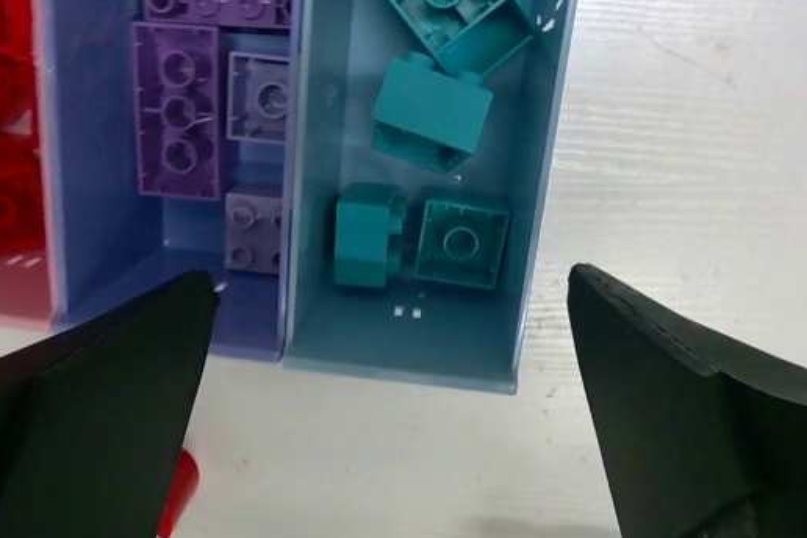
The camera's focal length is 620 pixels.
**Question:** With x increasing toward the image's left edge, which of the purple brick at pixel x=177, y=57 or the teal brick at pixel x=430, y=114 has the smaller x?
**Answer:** The teal brick

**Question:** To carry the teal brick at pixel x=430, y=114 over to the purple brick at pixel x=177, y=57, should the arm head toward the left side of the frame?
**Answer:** Yes

